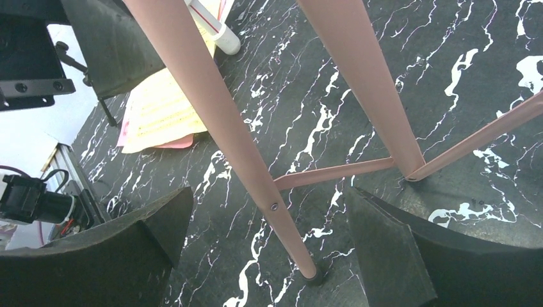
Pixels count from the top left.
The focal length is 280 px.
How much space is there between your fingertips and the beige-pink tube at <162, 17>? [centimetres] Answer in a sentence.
The distance from the fingertips to the beige-pink tube at <162, 17> is 9.5 centimetres.

